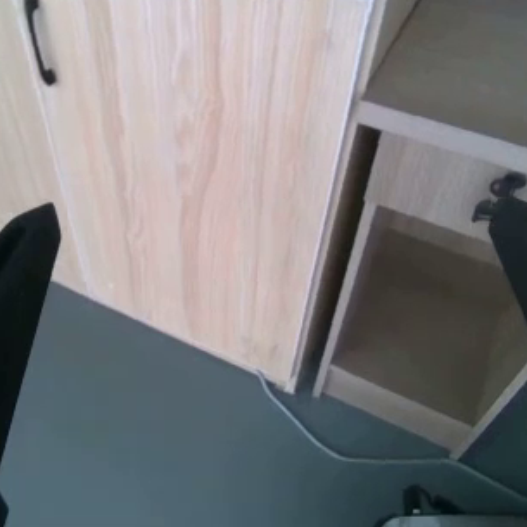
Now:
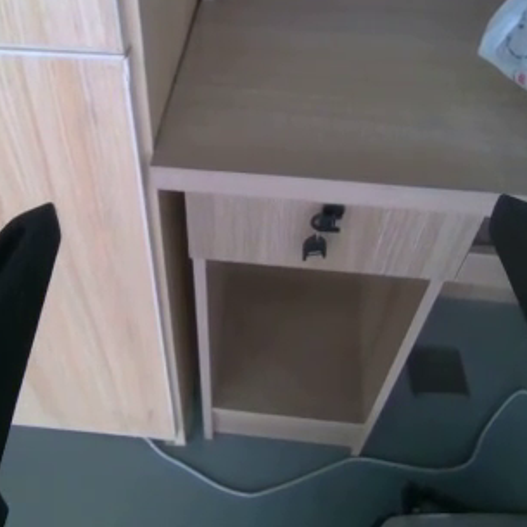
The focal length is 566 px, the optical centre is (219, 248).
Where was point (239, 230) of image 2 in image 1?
[418, 182]
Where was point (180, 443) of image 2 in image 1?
[289, 391]
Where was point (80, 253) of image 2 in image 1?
[271, 168]
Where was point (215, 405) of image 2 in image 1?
[333, 363]
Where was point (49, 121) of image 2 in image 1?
[289, 42]
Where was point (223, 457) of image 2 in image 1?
[326, 415]
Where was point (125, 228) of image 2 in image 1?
[318, 155]
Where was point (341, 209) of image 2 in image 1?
[524, 180]
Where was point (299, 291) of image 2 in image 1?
[441, 288]
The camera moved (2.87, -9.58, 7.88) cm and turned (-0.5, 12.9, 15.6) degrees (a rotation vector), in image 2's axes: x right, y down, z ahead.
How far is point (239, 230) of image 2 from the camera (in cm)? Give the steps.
Same point in image 1: (418, 182)
Lens distortion: small
Corrected for the turn = (418, 182) rotated by (0.5, -12.9, -15.6) degrees = (261, 148)
Parallax in y = 148 - 230 = -82 px
Pixels from centre = 148 - 248 = -100 px
Depth = (focal length * move down - pixels from centre * move ahead) / parallax = (566 * (-9.58) - (-100) * 7.88) / (-82) = (-5422.28 - (-788)) / (-82) = -4634.28 / (-82) = 56.5 cm
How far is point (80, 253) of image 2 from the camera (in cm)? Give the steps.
Same point in image 1: (271, 168)
Lens distortion: small
Corrected for the turn = (271, 168) rotated by (0.5, -12.9, -15.6) degrees = (120, 169)
Parallax in y = 169 - 253 = -84 px
Pixels from centre = 169 - 248 = -79 px
Depth = (focal length * move down - pixels from centre * move ahead) / parallax = (566 * (-9.58) - (-79) * 7.88) / (-84) = (-5422.28 - (-622.52)) / (-84) = -4799.76 / (-84) = 57.1 cm
